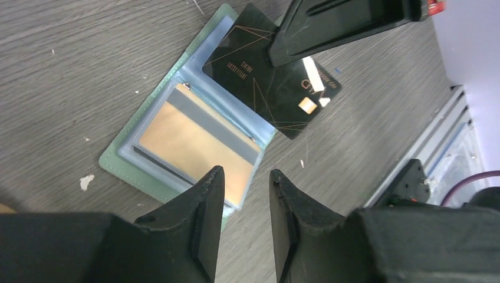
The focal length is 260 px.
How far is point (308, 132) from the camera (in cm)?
26.3
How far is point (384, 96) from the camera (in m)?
0.34
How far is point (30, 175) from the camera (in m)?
0.15
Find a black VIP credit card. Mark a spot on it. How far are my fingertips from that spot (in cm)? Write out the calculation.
Where the fingertips would meet: at (245, 173), depth ~ 14.9 cm
Black VIP credit card: at (280, 91), depth ~ 17.7 cm
Forward = object depth - fingertip depth = 17.7 - 14.9 = 2.8 cm
Right of the fingertips ~ 2.4 cm
Down from the fingertips ~ -5.4 cm
Straight-line distance = sqrt(forward**2 + right**2 + down**2) = sqrt(2.8**2 + 2.4**2 + (-5.4)**2) = 6.5 cm
